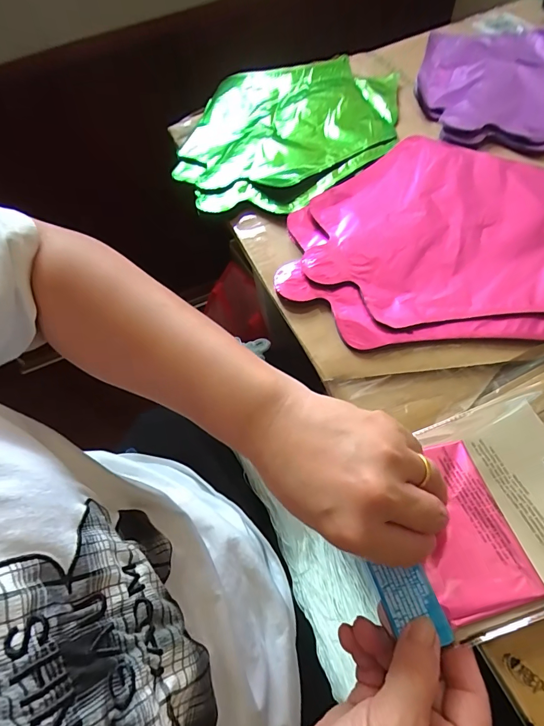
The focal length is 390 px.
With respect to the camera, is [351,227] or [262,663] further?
[351,227]

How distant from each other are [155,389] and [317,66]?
52.6 centimetres

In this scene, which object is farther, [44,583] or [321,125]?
[321,125]

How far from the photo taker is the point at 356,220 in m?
0.369

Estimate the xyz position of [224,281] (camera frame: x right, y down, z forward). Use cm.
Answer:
(-10.1, -17.3, 83.2)

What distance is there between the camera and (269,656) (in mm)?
316

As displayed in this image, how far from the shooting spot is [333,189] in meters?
0.395

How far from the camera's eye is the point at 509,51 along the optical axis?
1.699 feet

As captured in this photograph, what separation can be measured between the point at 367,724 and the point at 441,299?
280mm

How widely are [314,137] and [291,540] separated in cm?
46.9

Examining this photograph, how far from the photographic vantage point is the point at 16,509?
170 mm

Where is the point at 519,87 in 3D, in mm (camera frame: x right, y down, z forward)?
(301, -336, 478)

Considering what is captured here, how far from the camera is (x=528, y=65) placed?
498 mm

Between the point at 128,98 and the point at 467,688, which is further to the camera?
the point at 128,98

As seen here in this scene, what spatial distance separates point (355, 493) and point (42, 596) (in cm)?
14.0

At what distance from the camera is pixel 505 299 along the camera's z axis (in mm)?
317

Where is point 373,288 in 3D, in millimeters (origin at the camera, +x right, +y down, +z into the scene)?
(86, -63, 333)

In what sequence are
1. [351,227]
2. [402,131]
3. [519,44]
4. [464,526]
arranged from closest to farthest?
[464,526] < [351,227] < [402,131] < [519,44]

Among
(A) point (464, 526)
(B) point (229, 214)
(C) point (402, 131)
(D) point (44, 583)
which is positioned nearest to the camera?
(D) point (44, 583)

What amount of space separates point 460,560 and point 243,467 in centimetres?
28.9

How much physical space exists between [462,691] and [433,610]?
3.6 cm

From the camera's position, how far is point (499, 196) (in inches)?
14.90

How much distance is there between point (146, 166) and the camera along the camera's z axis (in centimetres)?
59.1
